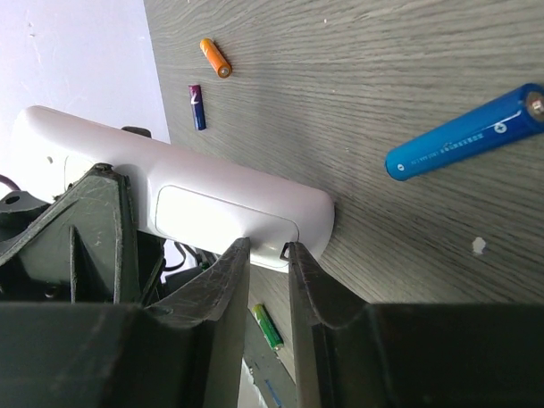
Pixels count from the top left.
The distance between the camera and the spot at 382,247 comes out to one hundred thirty millimetres.
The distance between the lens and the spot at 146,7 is five hundred six millimetres.
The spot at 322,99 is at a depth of one hundred forty-four millimetres.
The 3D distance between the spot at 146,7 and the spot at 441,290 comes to five hundred fifty-nine millimetres.
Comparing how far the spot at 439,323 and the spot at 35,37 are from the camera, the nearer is the spot at 439,323.
